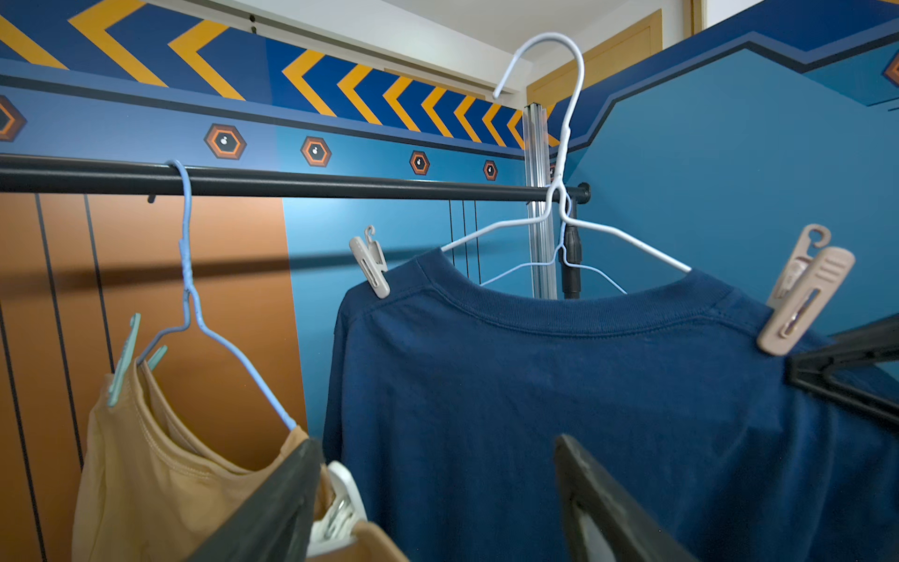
how far left or right do the fingers have to go to be in line with the cloth at (469, 371)
I need it in inches.
right 0.9
Tell me the along-axis distance from the gripper's tips to the cloth at (469, 371). I need it in inches.
5.0
